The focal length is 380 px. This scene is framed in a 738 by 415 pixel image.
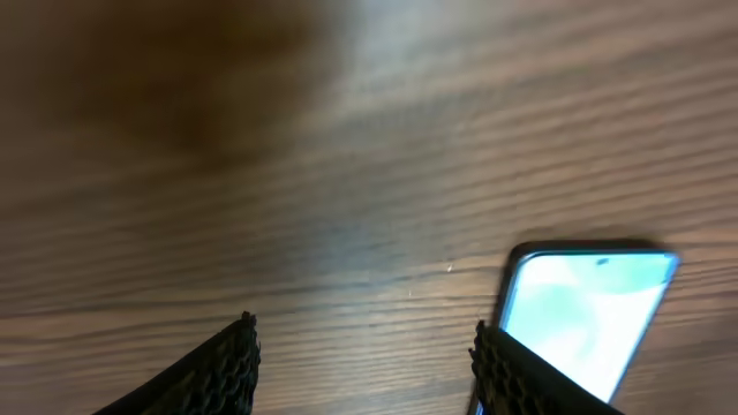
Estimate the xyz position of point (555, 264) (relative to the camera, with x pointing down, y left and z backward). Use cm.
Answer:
(2.3, -7.7, -15.4)

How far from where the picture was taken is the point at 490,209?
0.149 meters

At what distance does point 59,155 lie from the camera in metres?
0.119

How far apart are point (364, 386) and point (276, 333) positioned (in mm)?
54

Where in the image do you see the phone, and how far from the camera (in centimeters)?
(582, 310), 16.7 centimeters

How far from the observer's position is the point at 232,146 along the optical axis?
12.5 cm

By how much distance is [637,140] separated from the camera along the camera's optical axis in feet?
0.476

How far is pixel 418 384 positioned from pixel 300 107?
14.4 centimetres

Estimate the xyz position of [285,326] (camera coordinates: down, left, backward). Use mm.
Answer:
(51, 36, -160)

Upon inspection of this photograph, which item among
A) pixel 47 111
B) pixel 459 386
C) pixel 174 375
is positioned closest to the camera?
pixel 174 375

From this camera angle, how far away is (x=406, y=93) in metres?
0.126

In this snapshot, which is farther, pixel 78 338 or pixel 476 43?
pixel 78 338

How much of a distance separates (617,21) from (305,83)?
0.107 meters

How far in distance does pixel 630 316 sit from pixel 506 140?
10.8 cm

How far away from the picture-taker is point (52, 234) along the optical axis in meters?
0.129

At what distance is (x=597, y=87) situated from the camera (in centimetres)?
13.4

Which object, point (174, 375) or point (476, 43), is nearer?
point (174, 375)

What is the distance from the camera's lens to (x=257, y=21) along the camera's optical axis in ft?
0.364
